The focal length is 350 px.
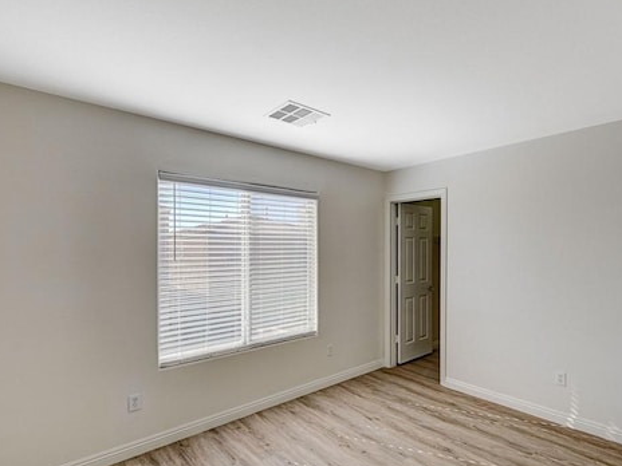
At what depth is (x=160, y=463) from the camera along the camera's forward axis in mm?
2485

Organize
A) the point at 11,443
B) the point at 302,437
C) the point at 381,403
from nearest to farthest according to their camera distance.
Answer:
the point at 11,443
the point at 302,437
the point at 381,403

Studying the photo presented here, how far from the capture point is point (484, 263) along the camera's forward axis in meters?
3.33

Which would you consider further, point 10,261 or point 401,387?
point 401,387

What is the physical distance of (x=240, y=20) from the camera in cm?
163

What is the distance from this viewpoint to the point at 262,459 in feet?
8.04

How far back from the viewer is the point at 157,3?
1551 mm

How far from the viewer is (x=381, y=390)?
11.7 ft

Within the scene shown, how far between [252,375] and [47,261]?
70.3 inches

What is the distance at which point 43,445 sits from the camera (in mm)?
2304

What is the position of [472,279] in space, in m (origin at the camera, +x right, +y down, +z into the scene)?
(1.67, 0.48, 3.42)

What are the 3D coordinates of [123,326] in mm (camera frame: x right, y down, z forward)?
(-1302, 669, 2610)

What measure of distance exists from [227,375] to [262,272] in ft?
3.08

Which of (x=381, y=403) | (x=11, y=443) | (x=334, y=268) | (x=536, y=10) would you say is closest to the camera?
(x=536, y=10)

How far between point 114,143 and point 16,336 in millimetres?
1358

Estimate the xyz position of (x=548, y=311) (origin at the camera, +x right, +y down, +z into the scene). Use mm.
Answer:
(2089, 689, 2825)

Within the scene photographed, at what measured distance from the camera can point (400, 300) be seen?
4.36 metres

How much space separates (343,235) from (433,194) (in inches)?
43.3

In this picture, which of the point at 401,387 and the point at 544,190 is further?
the point at 401,387

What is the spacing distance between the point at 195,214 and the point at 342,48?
1776mm

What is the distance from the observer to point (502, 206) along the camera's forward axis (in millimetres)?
3203

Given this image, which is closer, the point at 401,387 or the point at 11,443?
the point at 11,443

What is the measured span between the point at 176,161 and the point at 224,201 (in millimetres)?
475
